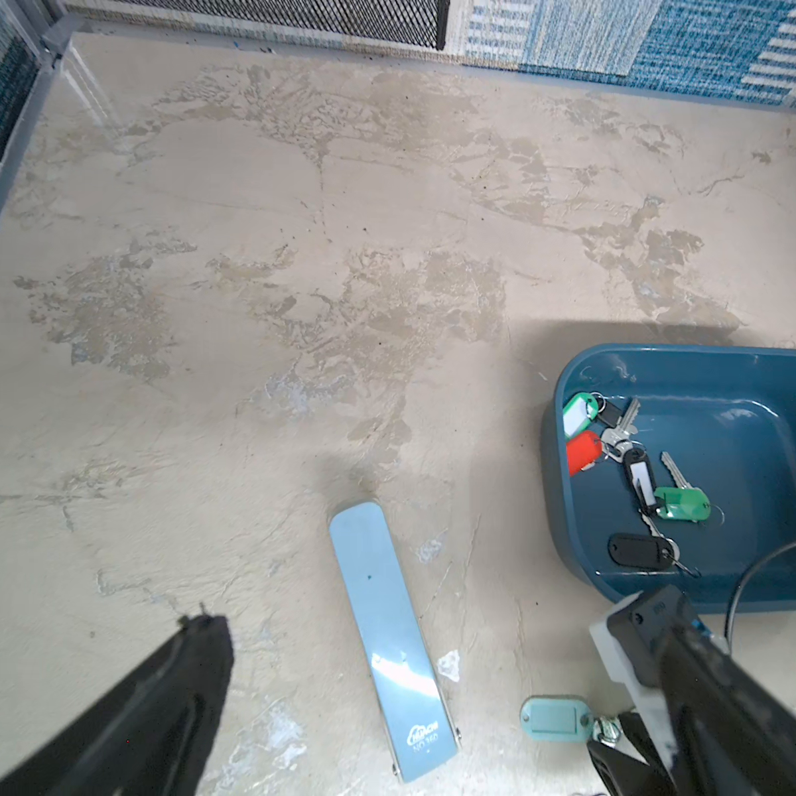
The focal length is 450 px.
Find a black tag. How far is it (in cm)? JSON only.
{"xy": [637, 552], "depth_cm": 33.1}
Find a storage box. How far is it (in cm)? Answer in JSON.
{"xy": [791, 448], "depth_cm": 37.6}
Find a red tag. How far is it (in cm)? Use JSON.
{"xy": [583, 452], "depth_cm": 34.8}
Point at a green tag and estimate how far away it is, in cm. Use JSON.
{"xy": [681, 501], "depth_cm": 34.6}
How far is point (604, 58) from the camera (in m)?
0.49
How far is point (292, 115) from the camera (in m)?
0.44
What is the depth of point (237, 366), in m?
0.35
